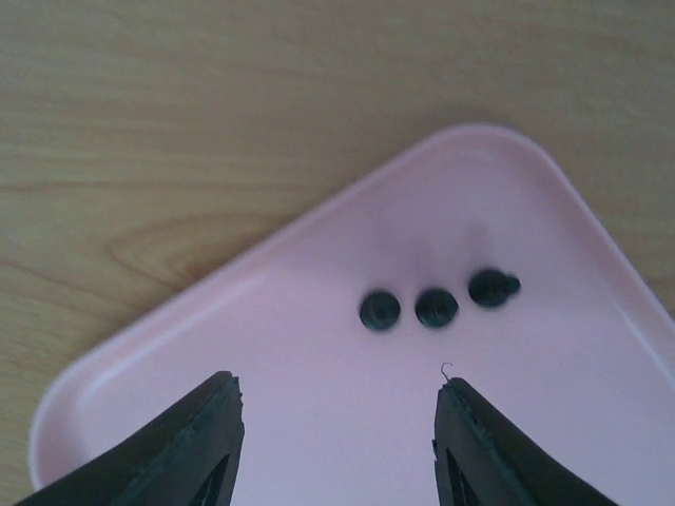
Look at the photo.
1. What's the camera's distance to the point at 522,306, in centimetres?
approx. 15.7 cm
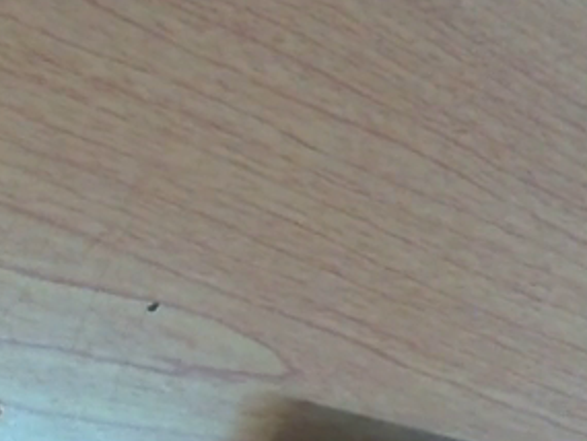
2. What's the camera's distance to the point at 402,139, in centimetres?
approx. 16.5 cm
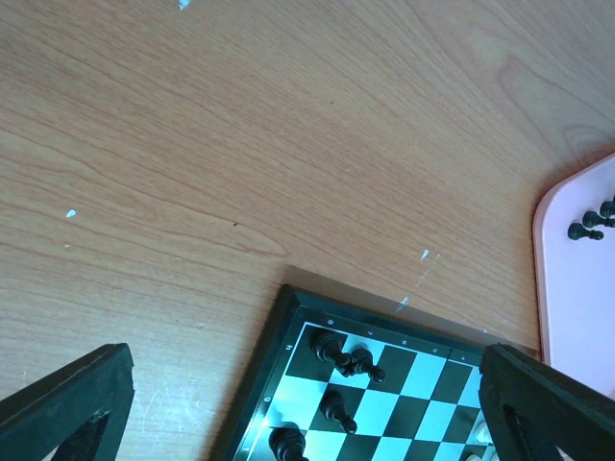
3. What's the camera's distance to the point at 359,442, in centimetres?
approx. 24.9 cm
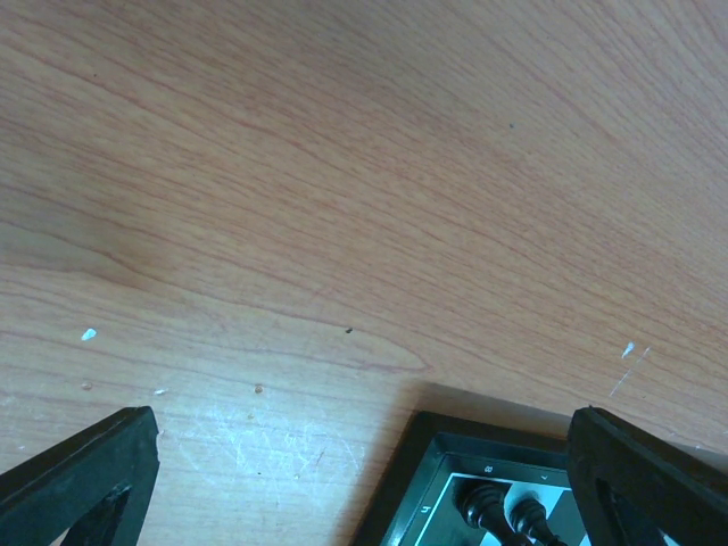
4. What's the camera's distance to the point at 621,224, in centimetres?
approx. 17.6 cm
